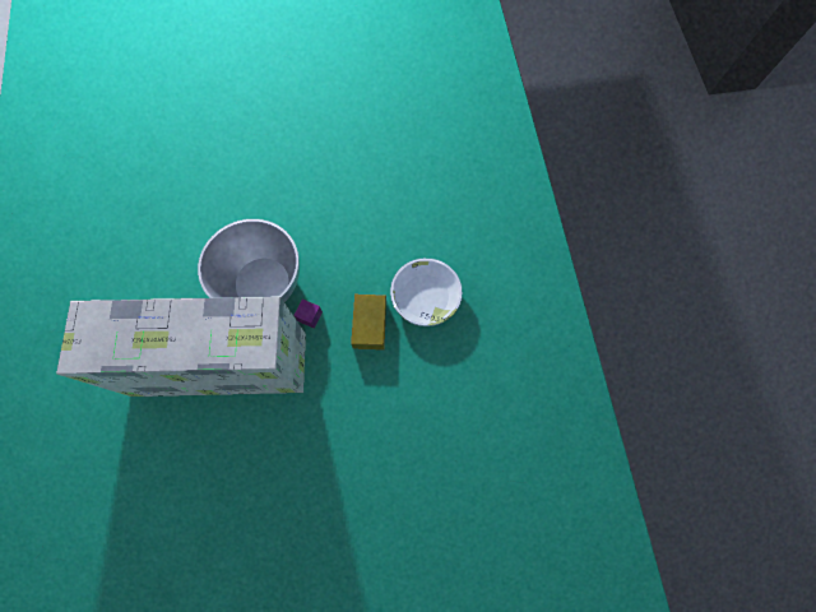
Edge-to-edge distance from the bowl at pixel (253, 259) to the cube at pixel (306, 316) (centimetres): 1.4 cm
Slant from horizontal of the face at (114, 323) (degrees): 0°
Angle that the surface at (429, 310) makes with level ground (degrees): 1°
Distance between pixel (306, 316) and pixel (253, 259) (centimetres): 11.7 cm
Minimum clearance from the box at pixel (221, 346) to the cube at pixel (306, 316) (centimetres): 1.1 cm
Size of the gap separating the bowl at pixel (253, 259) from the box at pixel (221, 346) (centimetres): 1.1 cm
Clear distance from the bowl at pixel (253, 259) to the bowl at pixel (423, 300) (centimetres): 11.2 cm
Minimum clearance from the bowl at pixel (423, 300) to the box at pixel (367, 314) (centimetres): 0.6 cm
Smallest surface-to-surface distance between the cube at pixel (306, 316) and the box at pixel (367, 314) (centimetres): 4.1 cm
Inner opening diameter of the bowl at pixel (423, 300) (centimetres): 8.2 cm
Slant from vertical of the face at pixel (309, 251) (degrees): 90°
